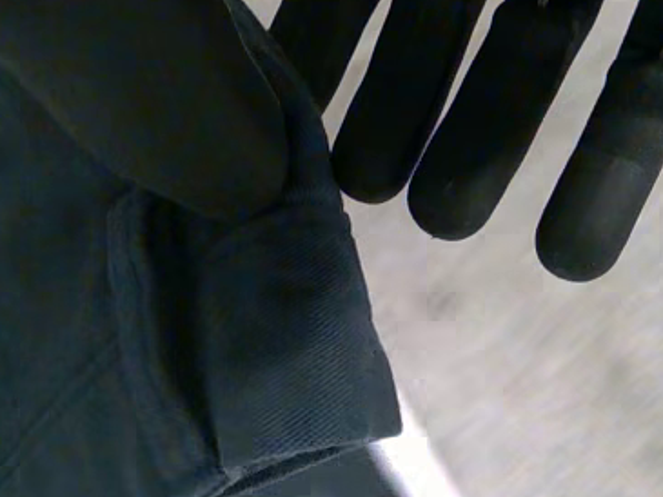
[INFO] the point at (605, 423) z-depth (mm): 522
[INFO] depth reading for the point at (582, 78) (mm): 528
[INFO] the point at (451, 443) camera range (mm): 563
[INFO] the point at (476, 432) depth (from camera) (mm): 555
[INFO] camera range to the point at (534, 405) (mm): 540
